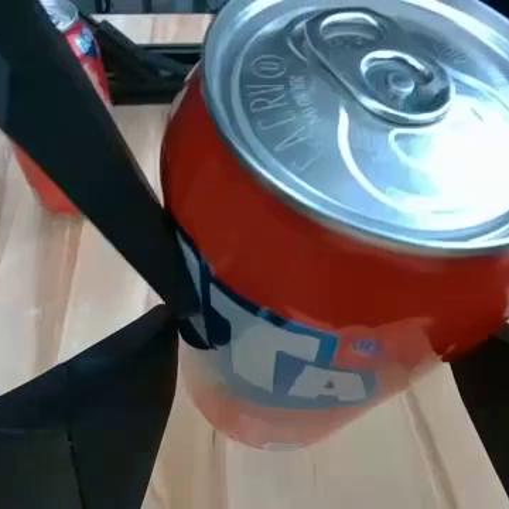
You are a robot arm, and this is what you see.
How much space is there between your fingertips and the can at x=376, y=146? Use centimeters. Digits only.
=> 5.7
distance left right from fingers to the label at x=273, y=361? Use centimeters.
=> 1.2 to the left
